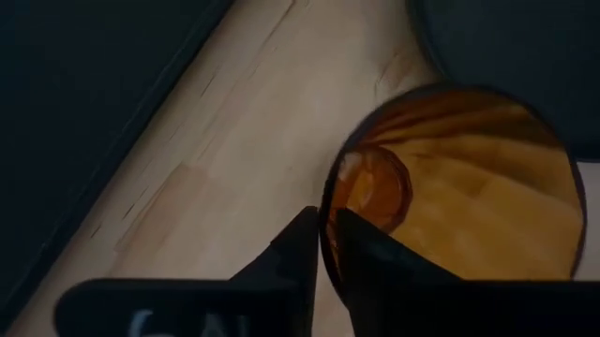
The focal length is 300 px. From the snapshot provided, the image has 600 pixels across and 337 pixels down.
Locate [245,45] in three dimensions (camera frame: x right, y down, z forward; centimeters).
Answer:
(-3.7, -8.3, 19.8)

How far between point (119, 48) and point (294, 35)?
11.1cm

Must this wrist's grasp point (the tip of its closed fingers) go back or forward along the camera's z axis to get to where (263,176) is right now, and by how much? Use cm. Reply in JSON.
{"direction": "forward", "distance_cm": 9.1}

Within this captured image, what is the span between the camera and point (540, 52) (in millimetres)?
209

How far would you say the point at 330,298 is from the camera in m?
0.206

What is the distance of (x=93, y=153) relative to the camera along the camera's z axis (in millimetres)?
185

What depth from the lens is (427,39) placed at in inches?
7.49

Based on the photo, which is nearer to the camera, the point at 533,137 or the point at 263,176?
the point at 533,137

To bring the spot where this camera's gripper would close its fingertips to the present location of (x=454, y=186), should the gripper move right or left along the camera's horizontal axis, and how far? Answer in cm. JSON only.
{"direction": "right", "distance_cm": 5.9}

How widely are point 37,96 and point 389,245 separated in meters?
0.223

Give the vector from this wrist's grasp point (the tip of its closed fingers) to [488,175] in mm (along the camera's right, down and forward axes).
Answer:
(71, -17, 22)

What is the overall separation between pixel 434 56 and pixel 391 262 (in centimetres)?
16.8

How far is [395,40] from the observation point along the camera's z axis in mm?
207

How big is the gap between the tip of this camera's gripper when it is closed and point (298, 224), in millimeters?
24

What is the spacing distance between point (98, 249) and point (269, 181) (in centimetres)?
11.7

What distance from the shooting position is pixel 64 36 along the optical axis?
0.185m

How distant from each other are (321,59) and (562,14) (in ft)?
0.566

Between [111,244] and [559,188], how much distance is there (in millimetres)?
239

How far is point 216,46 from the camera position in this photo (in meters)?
0.196

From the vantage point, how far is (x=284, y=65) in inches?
7.88

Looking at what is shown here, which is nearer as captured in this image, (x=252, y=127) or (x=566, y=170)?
(x=566, y=170)

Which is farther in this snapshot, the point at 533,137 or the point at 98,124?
the point at 98,124

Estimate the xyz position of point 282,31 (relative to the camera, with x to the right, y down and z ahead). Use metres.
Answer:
(-0.013, -0.093, 0.200)

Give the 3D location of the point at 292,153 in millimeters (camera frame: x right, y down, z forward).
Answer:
(-6, -12, 202)

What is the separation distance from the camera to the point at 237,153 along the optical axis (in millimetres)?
198
